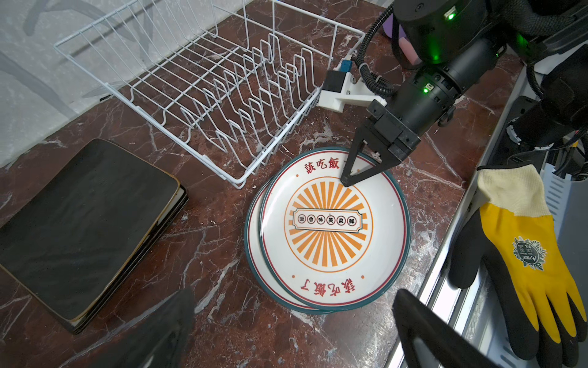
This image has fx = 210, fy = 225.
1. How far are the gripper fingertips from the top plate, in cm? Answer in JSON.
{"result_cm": 20.8}
